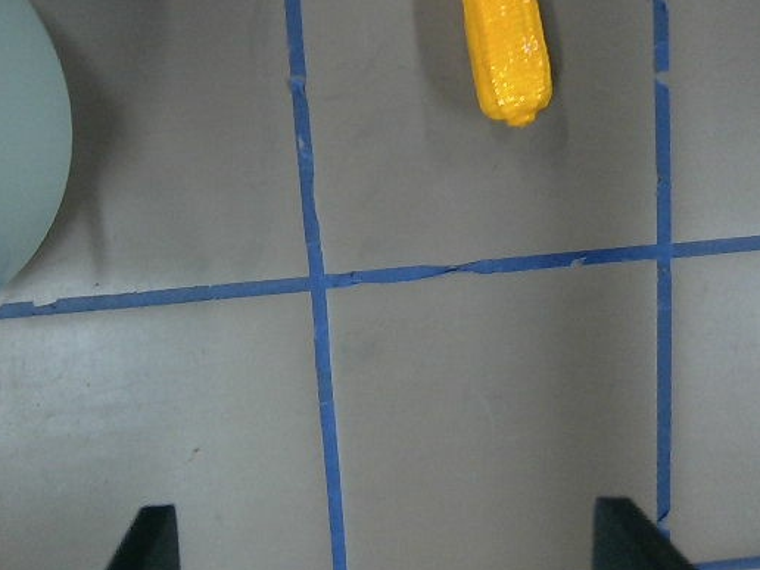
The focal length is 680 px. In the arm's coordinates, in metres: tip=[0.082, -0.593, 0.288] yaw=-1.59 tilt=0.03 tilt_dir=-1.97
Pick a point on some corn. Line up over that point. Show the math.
Corn: pixel (508, 53)
Going straight down, the gripper lands at: (338, 311)
Gap right in the image ≈ 0.103 m
Gap up in the image ≈ 0.160 m
Image right, in the arm's axes = (cos(yaw), sin(yaw)) = (cos(-1.59), sin(-1.59)) = (-0.019, -1.000)
Image up, in the arm's axes = (-sin(yaw), cos(yaw)) = (1.000, -0.019)
Move = gap right · image right + gap up · image up = 0.103 · (-0.019, -1.000) + 0.160 · (1.000, -0.019) = (0.158, -0.106) m
New position = tip + move = (0.082, -0.593) + (0.158, -0.106) = (0.240, -0.699) m
Length of the move = √(0.158² + (-0.106)²) = 0.190 m
Lined up already (within 0.02 m)? 0.190 ≥ 0.02, so no
